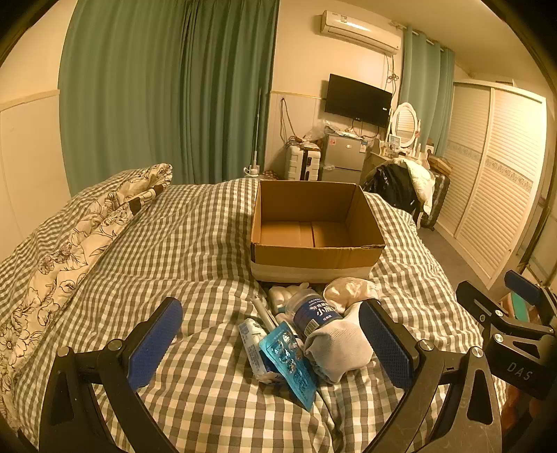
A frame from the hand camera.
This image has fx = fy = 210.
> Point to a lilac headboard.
I can't tell, because I don't see any lilac headboard.
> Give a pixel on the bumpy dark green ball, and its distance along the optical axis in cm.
I don't see a bumpy dark green ball.
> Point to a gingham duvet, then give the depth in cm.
x=195, y=244, 42.1 centimetres
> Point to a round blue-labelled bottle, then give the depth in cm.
x=313, y=314, 27.8 centimetres
